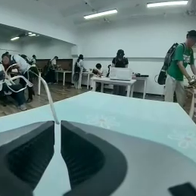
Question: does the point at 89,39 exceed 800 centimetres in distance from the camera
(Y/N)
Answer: N.

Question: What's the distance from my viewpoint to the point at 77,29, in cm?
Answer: 518.9

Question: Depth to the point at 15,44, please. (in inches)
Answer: 164.3

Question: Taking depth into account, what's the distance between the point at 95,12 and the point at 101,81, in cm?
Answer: 312.4

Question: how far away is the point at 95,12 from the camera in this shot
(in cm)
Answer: 374.4

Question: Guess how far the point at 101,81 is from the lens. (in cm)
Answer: 254.9

